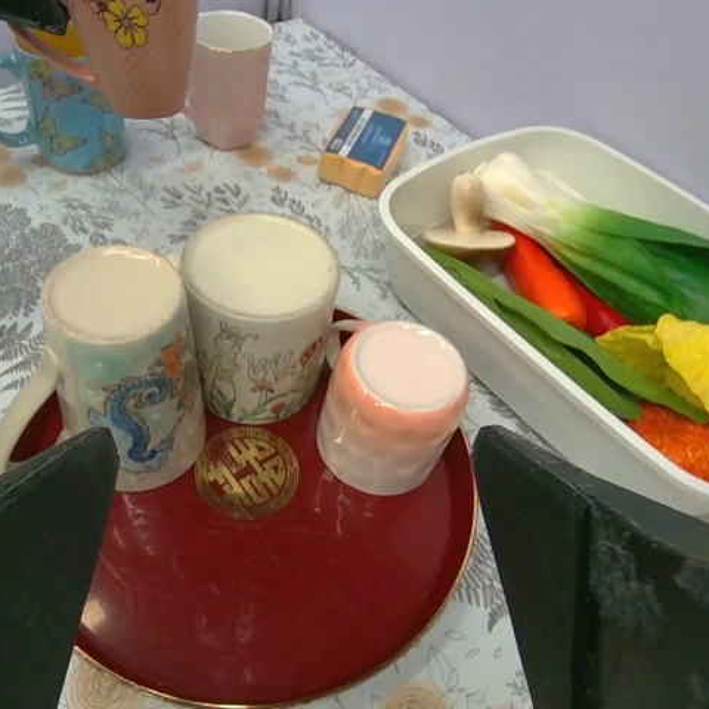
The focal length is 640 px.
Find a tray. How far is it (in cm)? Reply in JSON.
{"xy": [266, 591], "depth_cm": 38.5}
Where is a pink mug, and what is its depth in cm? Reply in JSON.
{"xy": [136, 33], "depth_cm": 36.7}
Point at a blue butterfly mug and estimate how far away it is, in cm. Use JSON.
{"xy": [76, 129], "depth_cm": 57.8}
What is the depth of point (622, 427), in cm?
39.2
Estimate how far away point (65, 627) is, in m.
0.118
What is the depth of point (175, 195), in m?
0.612
